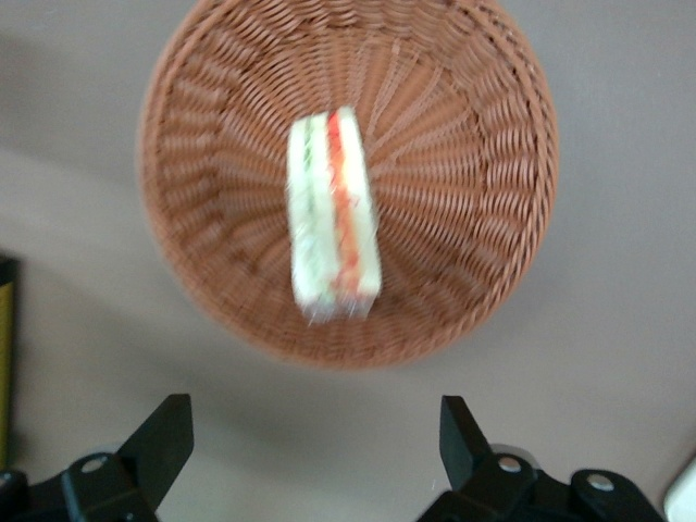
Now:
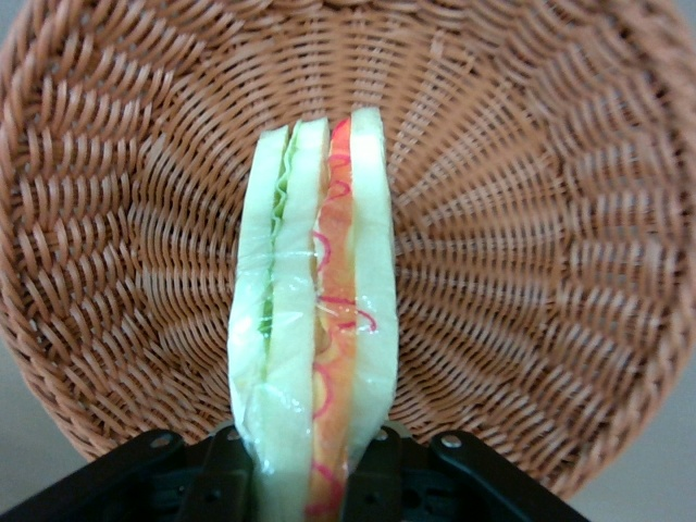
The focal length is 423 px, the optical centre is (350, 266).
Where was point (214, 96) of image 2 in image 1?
[264, 83]
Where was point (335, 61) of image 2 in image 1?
[335, 59]
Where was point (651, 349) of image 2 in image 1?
[524, 224]
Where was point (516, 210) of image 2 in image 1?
[449, 147]
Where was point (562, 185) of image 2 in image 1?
[478, 130]
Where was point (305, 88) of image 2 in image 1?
[317, 77]
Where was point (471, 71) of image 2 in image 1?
[417, 62]
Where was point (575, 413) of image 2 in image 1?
[487, 271]
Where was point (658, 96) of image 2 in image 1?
[513, 74]
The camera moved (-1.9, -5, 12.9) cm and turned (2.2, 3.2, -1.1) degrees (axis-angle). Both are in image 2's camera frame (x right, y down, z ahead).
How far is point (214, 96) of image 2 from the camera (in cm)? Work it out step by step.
Same point in image 1: (264, 83)
Lens distortion: small
With the camera's turn undone = (264, 83) rotated by (-2.2, -3.2, 1.1) degrees = (244, 98)
Shift in x = 244 - 214 = 30 px
Pixels from centre = 244 - 350 = -106 px
Depth = (focal length * move right - pixels from centre * move ahead) / shift = (423 * (-1.9) - (-106) * 12.9) / 30 = (-803.7 - (-1367.4)) / 30 = 563.7 / 30 = 18.8 cm
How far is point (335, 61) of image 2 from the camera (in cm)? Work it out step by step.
Same point in image 1: (335, 59)
Lens distortion: small
With the camera's turn undone = (335, 59) rotated by (-2.2, -3.2, 1.1) degrees = (316, 78)
Shift in x = 316 - 335 = -19 px
Pixels from centre = 316 - 350 = -34 px
Depth = (focal length * move right - pixels from centre * move ahead) / shift = (423 * (-1.9) - (-34) * 12.9) / (-19) = (-803.7 - (-438.6)) / (-19) = -365.1 / (-19) = 19.2 cm
